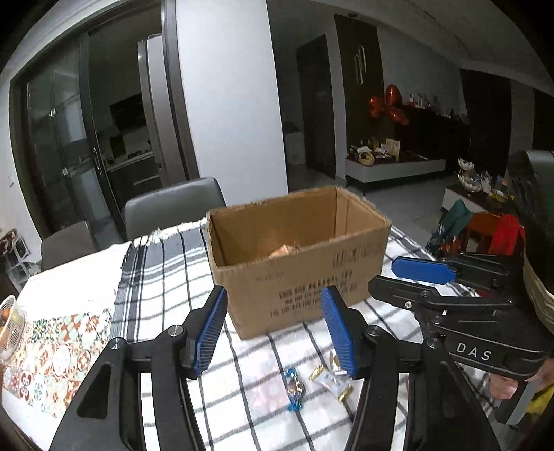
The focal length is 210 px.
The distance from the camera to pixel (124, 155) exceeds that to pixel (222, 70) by 1748 mm.
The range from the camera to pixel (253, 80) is 1064 mm.
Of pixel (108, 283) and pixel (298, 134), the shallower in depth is pixel (108, 283).
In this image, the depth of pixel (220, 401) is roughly 211 mm.
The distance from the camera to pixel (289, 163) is 3457 mm.
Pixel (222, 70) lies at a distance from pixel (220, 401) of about 1452 mm.
